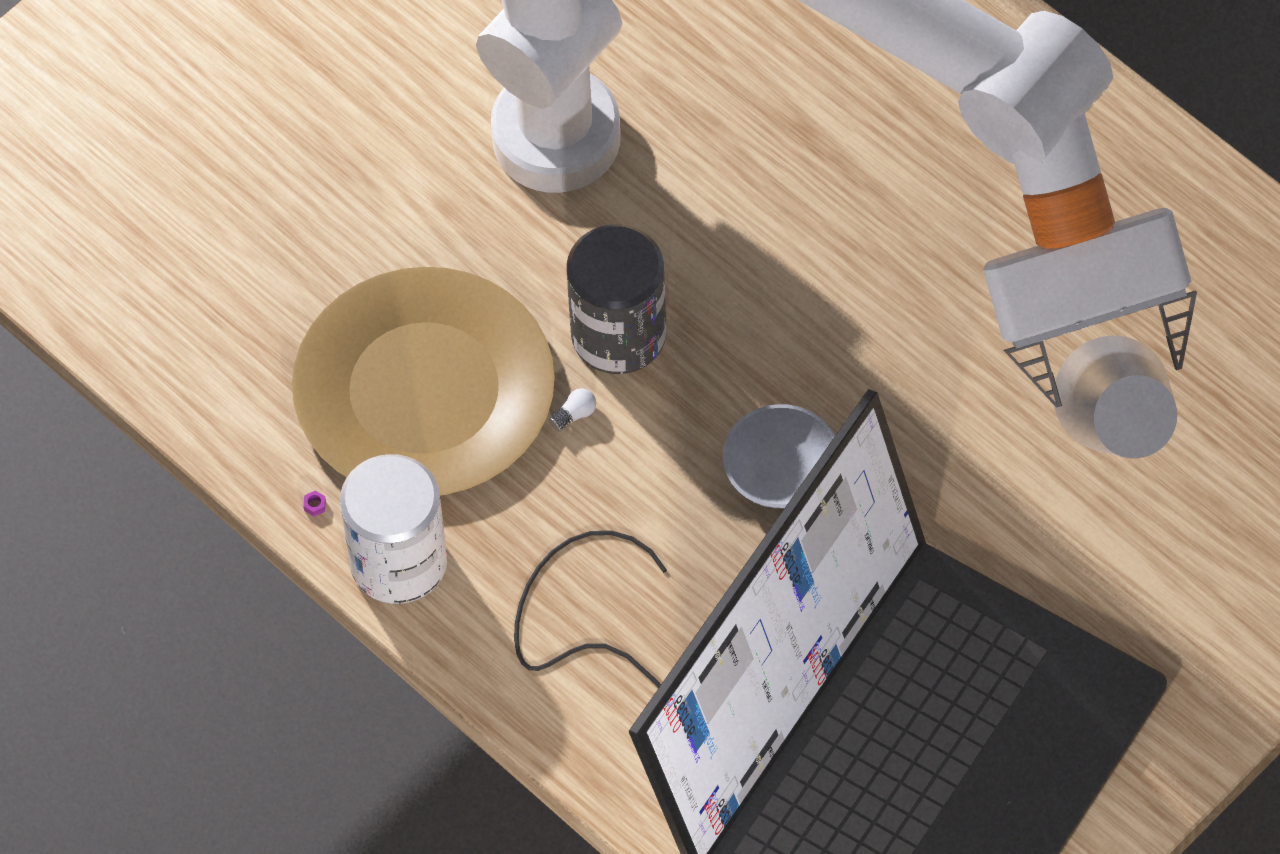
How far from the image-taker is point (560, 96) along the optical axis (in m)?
4.04

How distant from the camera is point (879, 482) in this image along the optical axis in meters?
3.89

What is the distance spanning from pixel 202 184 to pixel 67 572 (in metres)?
0.63

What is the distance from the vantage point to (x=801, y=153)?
164.31 inches

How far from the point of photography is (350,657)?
464.0 centimetres

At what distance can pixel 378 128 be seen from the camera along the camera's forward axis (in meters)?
4.19

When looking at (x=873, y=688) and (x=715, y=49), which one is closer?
(x=873, y=688)

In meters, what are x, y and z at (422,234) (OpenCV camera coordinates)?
(-0.171, -0.151, 4.146)

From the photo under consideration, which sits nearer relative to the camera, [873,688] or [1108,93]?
[873,688]

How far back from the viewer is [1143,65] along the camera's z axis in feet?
16.11

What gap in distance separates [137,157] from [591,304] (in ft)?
1.40

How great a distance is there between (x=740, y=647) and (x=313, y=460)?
1.417ft

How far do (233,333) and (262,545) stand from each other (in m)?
0.18

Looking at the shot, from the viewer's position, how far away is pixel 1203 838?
14.895ft

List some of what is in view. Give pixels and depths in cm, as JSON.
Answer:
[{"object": "can", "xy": [616, 298], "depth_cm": 398.8}, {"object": "laptop", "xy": [882, 690], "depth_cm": 393.7}]

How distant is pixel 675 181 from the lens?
4.16 meters

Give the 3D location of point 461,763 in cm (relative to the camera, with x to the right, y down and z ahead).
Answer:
(-15.5, 29.2, 458.9)

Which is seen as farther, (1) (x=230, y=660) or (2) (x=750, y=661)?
(1) (x=230, y=660)
